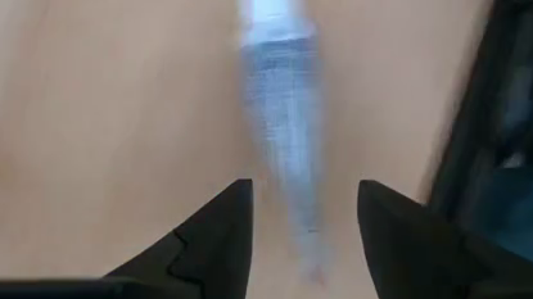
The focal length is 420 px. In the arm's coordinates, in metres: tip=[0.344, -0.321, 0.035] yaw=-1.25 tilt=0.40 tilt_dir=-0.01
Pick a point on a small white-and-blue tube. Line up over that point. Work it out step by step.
Small white-and-blue tube: at (280, 114)
Going straight down, the gripper lands at: (286, 187)
Error right in the picture ≈ -0.004 m
Error up in the picture ≈ 0.024 m
Picture right, in the arm's axes = (cos(yaw), sin(yaw)) = (cos(-1.25), sin(-1.25)) = (0.315, -0.949)
Picture up, in the arm's axes = (-sin(yaw), cos(yaw)) = (0.949, 0.315)
Move = error right × picture right + error up × picture up = -0.004 × (0.315, -0.949) + 0.024 × (0.949, 0.315) = (0.022, 0.011) m
Target = tip + move = (0.344, -0.321) + (0.022, 0.011) = (0.366, -0.310) m
Distance to move = √(0.022² + 0.011²) = 0.025 m
Lined up to begin with (within 0.02 m)? 0.025 ≥ 0.02, so no
